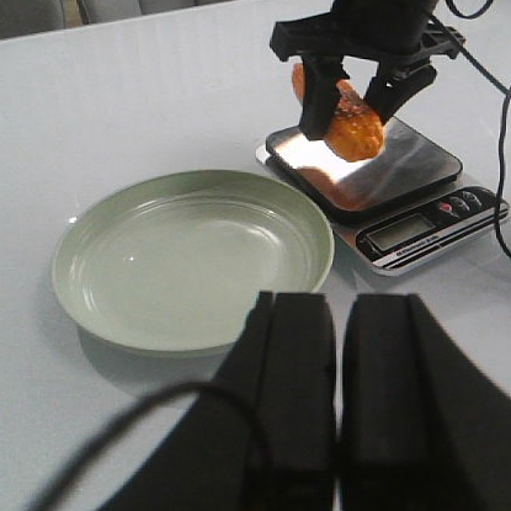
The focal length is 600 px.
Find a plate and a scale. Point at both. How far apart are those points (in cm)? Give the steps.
Plate: pixel (163, 267), depth ≈ 45.0 cm
Scale: pixel (404, 206), depth ≈ 49.7 cm
Difference across the image ≈ 19.0 cm
Depth difference = 49.7 - 45.0 = 4.7 cm
Distance = √(difference across the image² + depth difference²) = √(19.0² + 4.7²) = 19.6 cm
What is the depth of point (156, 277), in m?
0.44
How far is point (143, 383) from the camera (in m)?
0.38
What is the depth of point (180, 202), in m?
0.51
